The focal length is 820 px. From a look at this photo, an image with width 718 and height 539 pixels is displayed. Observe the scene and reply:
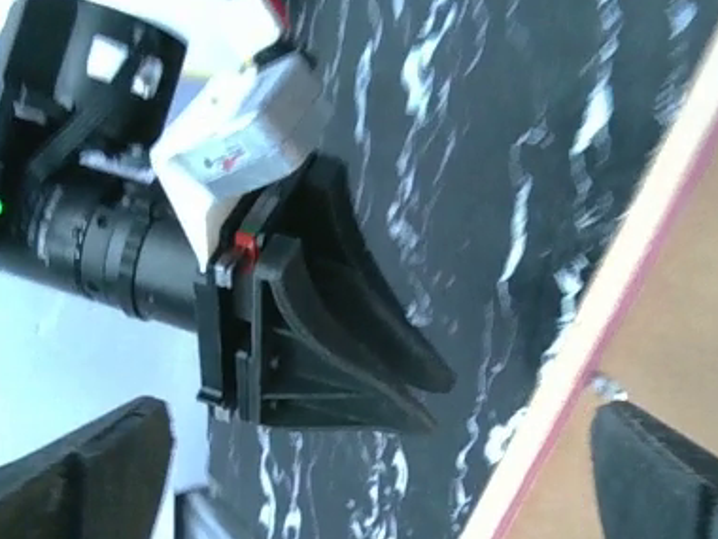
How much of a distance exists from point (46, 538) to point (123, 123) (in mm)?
266

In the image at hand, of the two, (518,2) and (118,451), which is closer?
(118,451)

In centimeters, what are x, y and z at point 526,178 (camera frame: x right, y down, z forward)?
(7.7, -4.1, 37.3)

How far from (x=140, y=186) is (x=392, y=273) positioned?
166 millimetres

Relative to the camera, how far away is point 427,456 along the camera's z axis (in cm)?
44.4

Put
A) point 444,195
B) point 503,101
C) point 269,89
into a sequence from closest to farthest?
1. point 269,89
2. point 503,101
3. point 444,195

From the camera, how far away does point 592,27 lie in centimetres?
33.7

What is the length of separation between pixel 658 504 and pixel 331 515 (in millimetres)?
455

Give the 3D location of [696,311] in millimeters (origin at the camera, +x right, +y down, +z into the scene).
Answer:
(123, 15, 289)

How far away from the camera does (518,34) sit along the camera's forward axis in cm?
37.4

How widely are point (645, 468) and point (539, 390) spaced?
253 millimetres

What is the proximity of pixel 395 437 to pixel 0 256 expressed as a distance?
0.231 m

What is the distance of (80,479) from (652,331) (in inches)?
9.65

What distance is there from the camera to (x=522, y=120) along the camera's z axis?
14.73 inches

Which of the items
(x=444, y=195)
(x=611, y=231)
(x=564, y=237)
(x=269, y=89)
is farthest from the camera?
(x=444, y=195)

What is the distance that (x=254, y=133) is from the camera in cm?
26.4

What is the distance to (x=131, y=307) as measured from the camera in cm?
34.4

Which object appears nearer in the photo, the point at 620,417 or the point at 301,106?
the point at 620,417

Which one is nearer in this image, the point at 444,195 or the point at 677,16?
the point at 677,16

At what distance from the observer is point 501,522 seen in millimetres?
384

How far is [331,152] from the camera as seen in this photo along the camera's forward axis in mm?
516

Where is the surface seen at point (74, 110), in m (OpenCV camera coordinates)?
(-0.114, -0.063, 0.343)

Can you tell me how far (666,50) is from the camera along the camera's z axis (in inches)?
12.11
